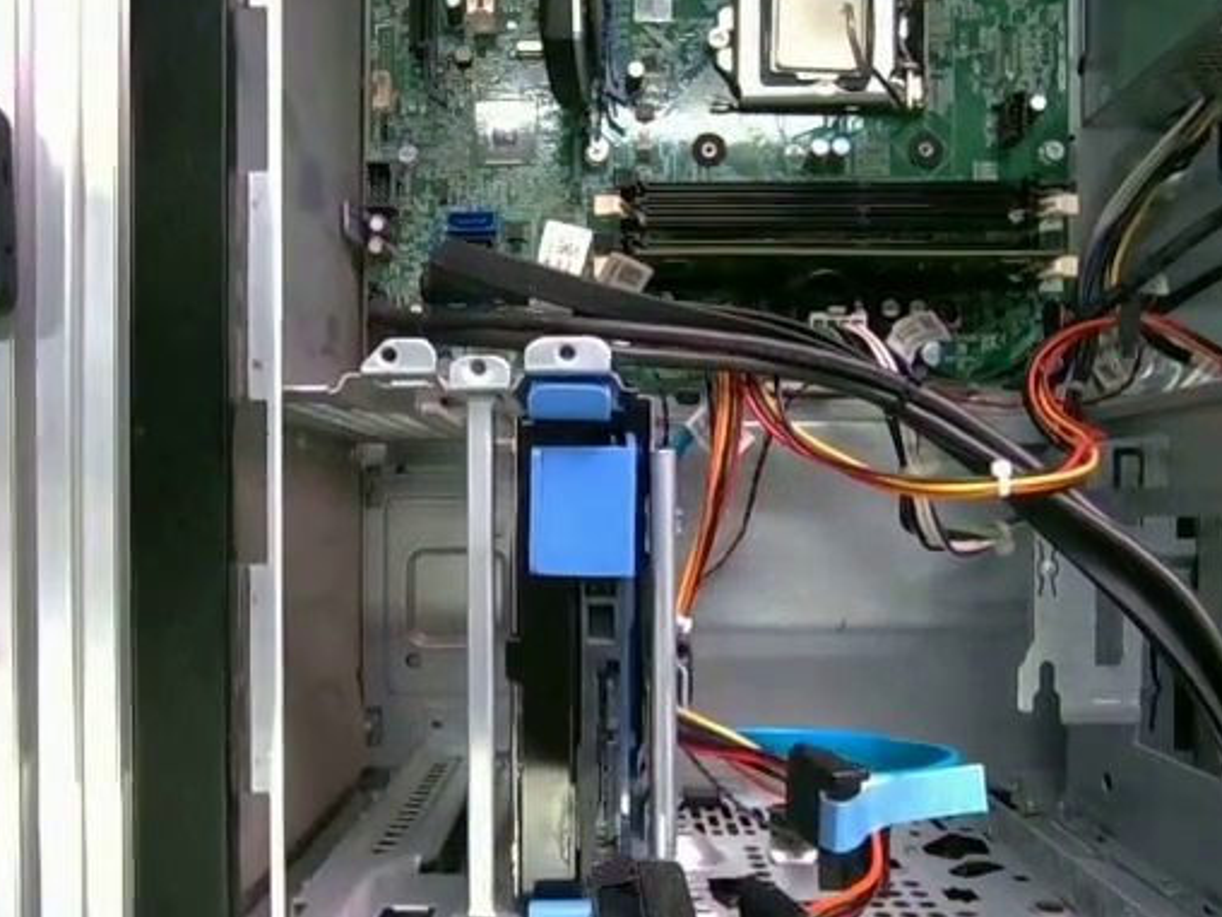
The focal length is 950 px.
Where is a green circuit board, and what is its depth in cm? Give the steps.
Location: (467, 128)
Edges: (369, 117), (1069, 117)
Span in the image = 1069 − 369 = 700 px
True span ≈ 24.2 cm
Distance from the camera = focal length × true span ÷ span in the image = 950 × 24.2 ÷ 700 = 32.8 cm
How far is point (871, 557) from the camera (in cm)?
34.5
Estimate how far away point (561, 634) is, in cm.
19.5
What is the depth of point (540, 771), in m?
0.196
